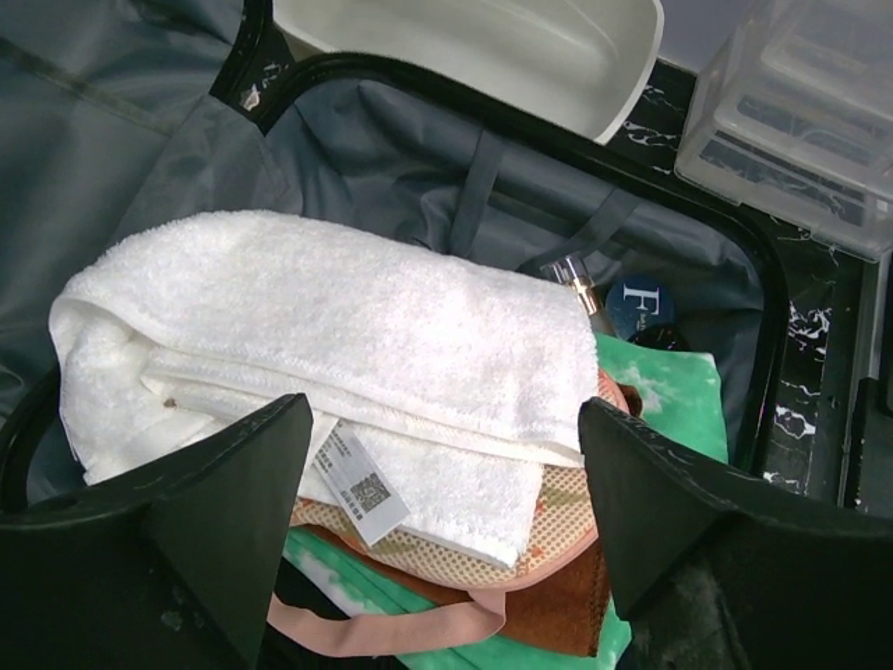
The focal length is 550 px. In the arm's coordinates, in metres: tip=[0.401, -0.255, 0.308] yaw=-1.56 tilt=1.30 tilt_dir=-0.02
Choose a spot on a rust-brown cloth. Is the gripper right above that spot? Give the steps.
Rust-brown cloth: at (556, 614)
Spot straight below the gripper: (414, 492)
Gap right in the image ≈ 0.080 m
Gap up in the image ≈ -0.056 m
Image right, in the arm's axes = (cos(yaw), sin(yaw)) = (cos(-1.56), sin(-1.56)) = (0.011, -1.000)
Image up, in the arm's axes = (-sin(yaw), cos(yaw)) = (1.000, 0.011)
Move = gap right · image right + gap up · image up = 0.080 · (0.011, -1.000) + (-0.056) · (1.000, 0.011) = (-0.055, -0.081) m
Goal = tip + move = (0.401, -0.255) + (-0.055, -0.081) = (0.346, -0.336) m
Length of the move = √((-0.055)² + (-0.081)²) = 0.098 m
Lined up (within 0.02 m)? 0.098 ≥ 0.02, so no
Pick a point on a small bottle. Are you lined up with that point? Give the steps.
Small bottle: at (568, 271)
Spot straight below the gripper: (414, 492)
Gap right in the image ≈ 0.122 m
Gap up in the image ≈ 0.188 m
Image right, in the arm's axes = (cos(yaw), sin(yaw)) = (cos(-1.56), sin(-1.56)) = (0.011, -1.000)
Image up, in the arm's axes = (-sin(yaw), cos(yaw)) = (1.000, 0.011)
Move = gap right · image right + gap up · image up = 0.122 · (0.011, -1.000) + 0.188 · (1.000, 0.011) = (0.189, -0.120) m
Goal = tip + move = (0.401, -0.255) + (0.189, -0.120) = (0.590, -0.375) m
Length of the move = √(0.189² + (-0.120)²) = 0.224 m
Lined up (within 0.02 m)? 0.224 ≥ 0.02, so no
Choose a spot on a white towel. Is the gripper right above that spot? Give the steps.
White towel: at (212, 314)
Spot straight below the gripper: (414, 492)
Gap right in the image ≈ -0.113 m
Gap up in the image ≈ 0.092 m
Image right, in the arm's axes = (cos(yaw), sin(yaw)) = (cos(-1.56), sin(-1.56)) = (0.011, -1.000)
Image up, in the arm's axes = (-sin(yaw), cos(yaw)) = (1.000, 0.011)
Move = gap right · image right + gap up · image up = -0.113 · (0.011, -1.000) + 0.092 · (1.000, 0.011) = (0.091, 0.114) m
Goal = tip + move = (0.401, -0.255) + (0.091, 0.114) = (0.492, -0.141) m
Length of the move = √(0.091² + 0.114²) = 0.146 m
Lined up (within 0.02 m)? 0.146 ≥ 0.02, so no
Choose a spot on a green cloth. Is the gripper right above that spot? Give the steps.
Green cloth: at (677, 384)
Spot straight below the gripper: (414, 492)
Gap right in the image ≈ 0.181 m
Gap up in the image ≈ 0.085 m
Image right, in the arm's axes = (cos(yaw), sin(yaw)) = (cos(-1.56), sin(-1.56)) = (0.011, -1.000)
Image up, in the arm's axes = (-sin(yaw), cos(yaw)) = (1.000, 0.011)
Move = gap right · image right + gap up · image up = 0.181 · (0.011, -1.000) + 0.085 · (1.000, 0.011) = (0.087, -0.180) m
Goal = tip + move = (0.401, -0.255) + (0.087, -0.180) = (0.488, -0.435) m
Length of the move = √(0.087² + (-0.180)²) = 0.200 m
Lined up (within 0.02 m)? 0.200 ≥ 0.02, so no
